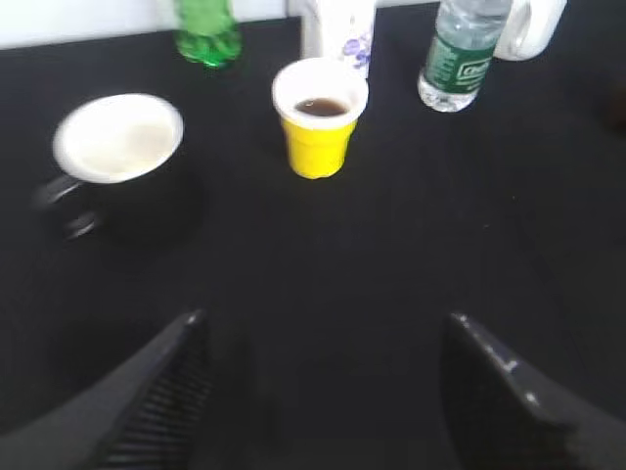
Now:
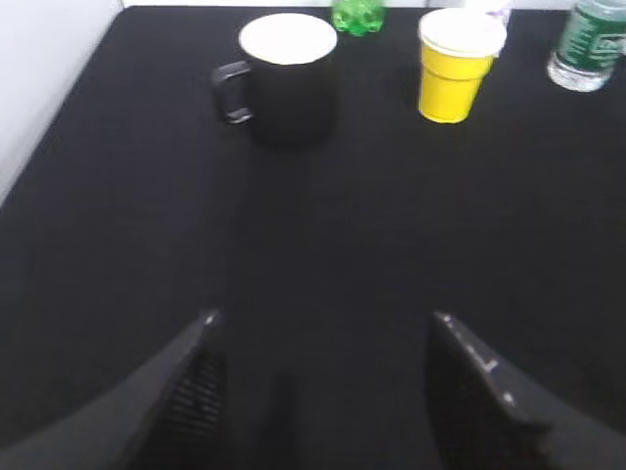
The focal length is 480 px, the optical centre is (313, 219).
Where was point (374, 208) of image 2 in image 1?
[258, 311]
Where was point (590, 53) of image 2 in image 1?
[455, 80]
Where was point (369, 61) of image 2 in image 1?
[231, 103]
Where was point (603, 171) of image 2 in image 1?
[478, 216]
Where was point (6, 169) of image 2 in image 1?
out of view
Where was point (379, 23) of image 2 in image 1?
[236, 48]
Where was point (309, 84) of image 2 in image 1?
[161, 186]
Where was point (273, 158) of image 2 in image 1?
[138, 263]
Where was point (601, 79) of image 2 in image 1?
[469, 95]
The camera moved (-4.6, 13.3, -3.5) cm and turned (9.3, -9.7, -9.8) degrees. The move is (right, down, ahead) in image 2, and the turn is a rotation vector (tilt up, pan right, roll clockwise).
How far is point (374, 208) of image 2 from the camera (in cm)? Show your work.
Match in image 1: (258, 311)
Lens distortion: small
Corrected for the turn = (258, 311) rotated by (-9.3, 9.7, 9.8) degrees = (316, 390)
Disparity in y = 390 − 208 = 182 px
Pixels from centre = 390 − 219 = 171 px
Depth = (focal length × move down − pixels from centre × move ahead) / disparity = (480 × 13.3 − 171 × (-3.5)) / 182 = (6384 − (-598.5)) / 182 = 6982.5 / 182 = 38.4 cm
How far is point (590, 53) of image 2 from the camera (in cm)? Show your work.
Match in image 1: (455, 80)
Lens distortion: small
Corrected for the turn = (455, 80) rotated by (-9.3, 9.7, 9.8) degrees = (559, 188)
Disparity in y = 188 − 53 = 135 px
Pixels from centre = 188 − 219 = -31 px
Depth = (focal length × move down − pixels from centre × move ahead) / disparity = (480 × 13.3 − (-31) × (-3.5)) / 135 = (6384 − 108.5) / 135 = 6275.5 / 135 = 46.5 cm
